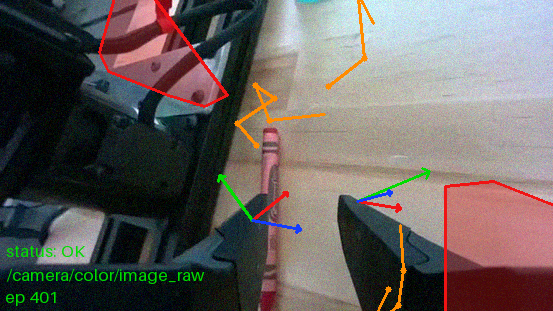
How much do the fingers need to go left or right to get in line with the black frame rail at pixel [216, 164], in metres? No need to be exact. 0.05 m left.
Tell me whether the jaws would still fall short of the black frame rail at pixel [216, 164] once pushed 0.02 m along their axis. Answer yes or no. Yes.
